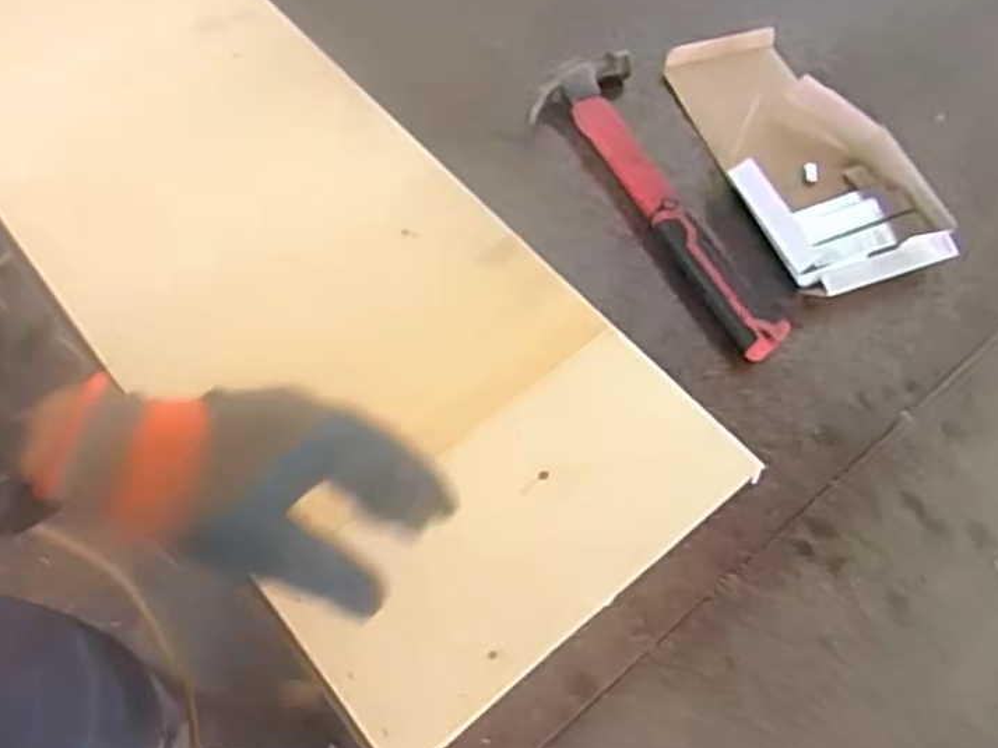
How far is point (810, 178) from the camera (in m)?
0.699
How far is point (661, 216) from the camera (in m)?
0.688
